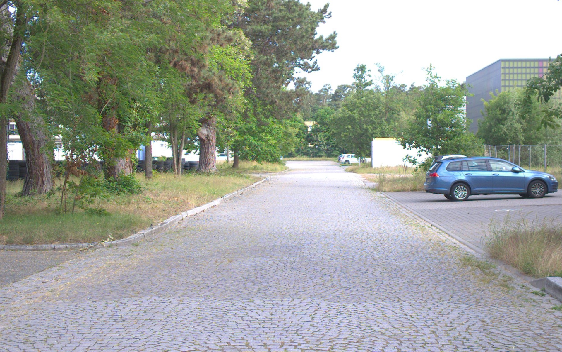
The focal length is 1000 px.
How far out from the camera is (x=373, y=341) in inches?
330

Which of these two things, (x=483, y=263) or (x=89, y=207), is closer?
(x=483, y=263)

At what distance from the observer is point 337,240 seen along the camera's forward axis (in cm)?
1829

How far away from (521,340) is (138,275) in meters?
6.02

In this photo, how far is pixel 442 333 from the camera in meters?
8.88

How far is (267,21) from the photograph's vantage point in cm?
5023

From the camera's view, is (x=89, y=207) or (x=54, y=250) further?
(x=89, y=207)

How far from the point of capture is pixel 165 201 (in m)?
27.6

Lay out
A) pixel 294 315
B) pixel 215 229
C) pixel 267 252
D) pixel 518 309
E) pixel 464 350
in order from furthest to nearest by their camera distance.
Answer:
pixel 215 229 > pixel 267 252 > pixel 518 309 > pixel 294 315 > pixel 464 350

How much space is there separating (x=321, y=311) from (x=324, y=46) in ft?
146

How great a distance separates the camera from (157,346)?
8.14 m

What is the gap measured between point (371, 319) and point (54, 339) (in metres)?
2.90

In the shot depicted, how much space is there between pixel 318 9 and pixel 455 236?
37.0 m

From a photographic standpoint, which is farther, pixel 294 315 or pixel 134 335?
pixel 294 315

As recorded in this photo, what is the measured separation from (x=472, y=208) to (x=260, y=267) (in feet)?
58.6

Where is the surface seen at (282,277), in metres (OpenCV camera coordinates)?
(0.04, 1.31, 12.54)

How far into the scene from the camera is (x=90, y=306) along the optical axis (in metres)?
10.4

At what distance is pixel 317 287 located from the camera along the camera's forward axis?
461 inches

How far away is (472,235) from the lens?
20551 millimetres

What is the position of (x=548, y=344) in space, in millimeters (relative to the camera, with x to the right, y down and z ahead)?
(2256, 1427, 8383)

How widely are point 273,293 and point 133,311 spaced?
6.09 ft

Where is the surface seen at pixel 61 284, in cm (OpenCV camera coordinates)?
(-276, 141, 1272)

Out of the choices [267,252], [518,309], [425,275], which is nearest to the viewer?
[518,309]
